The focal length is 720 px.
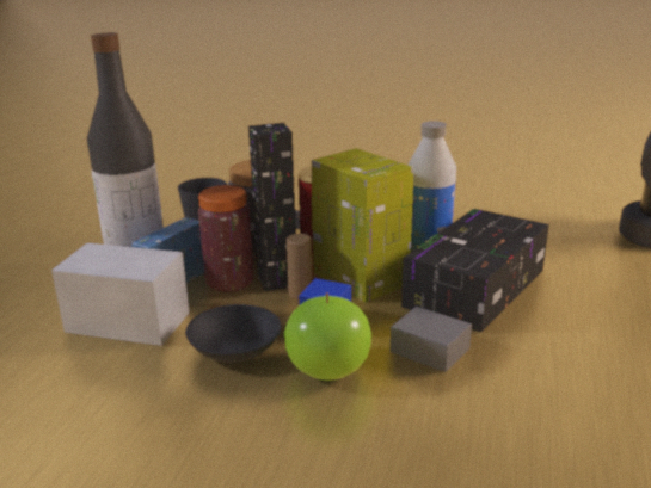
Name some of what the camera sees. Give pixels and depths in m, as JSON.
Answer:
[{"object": "box", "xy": [361, 221], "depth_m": 0.803}, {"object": "cylinder", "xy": [299, 264], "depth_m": 0.829}]

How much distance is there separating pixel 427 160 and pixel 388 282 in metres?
0.156

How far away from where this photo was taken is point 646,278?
88.6 centimetres

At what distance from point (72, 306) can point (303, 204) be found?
0.321m

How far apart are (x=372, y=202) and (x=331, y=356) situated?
0.205m

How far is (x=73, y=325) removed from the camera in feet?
2.554

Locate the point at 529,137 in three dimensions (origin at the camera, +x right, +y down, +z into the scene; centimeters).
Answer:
(39.7, -20.7, 143.1)

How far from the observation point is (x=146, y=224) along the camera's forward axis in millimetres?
854

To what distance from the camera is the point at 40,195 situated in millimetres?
1197

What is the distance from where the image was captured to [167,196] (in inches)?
46.39

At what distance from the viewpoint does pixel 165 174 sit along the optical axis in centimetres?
127.9

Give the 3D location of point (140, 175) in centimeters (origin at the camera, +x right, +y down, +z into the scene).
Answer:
(-21.7, -8.0, 82.8)

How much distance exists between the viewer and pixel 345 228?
83.0cm

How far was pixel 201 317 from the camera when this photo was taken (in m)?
0.766

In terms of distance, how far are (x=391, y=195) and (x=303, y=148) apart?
2.038 feet
